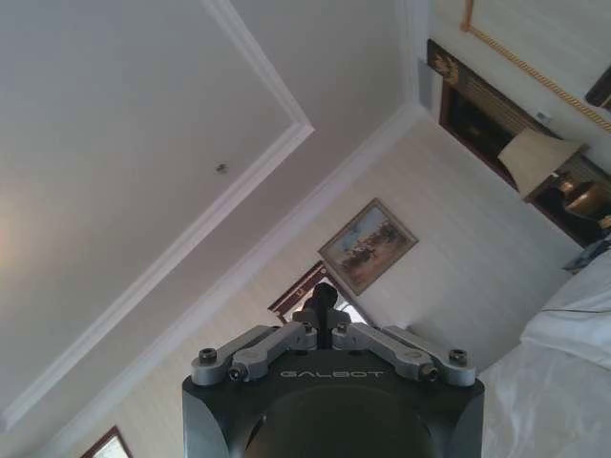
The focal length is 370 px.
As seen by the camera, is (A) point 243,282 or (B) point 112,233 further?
(A) point 243,282

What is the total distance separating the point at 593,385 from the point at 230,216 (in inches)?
103.31

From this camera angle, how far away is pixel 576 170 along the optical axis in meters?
2.10

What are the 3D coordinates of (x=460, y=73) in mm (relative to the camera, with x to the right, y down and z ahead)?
(1084, -1081, 2533)

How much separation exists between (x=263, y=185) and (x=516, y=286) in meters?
2.29

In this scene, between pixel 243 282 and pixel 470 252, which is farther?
pixel 243 282

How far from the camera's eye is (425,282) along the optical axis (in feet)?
11.12

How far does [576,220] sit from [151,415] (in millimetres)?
4429

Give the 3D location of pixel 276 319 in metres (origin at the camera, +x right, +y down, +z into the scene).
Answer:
(-0.252, 0.867, 3.721)

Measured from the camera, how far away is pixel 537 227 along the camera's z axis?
317.4cm

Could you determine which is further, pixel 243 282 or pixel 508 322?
pixel 243 282

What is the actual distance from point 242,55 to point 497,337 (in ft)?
9.61

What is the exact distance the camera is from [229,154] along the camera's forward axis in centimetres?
269.9

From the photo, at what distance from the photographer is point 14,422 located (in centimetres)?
327.0

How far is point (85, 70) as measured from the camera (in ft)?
5.37

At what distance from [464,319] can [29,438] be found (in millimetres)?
4368

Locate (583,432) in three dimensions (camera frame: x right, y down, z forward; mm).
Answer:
(527, 376, 696)

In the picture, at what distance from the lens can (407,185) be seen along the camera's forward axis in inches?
141.05

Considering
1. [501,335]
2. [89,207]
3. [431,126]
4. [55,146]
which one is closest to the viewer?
[55,146]

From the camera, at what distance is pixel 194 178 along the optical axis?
8.670ft

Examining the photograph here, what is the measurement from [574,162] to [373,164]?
1852 mm

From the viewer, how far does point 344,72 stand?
269.6cm

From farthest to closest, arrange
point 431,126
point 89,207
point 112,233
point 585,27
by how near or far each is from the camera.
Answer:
1. point 431,126
2. point 112,233
3. point 89,207
4. point 585,27
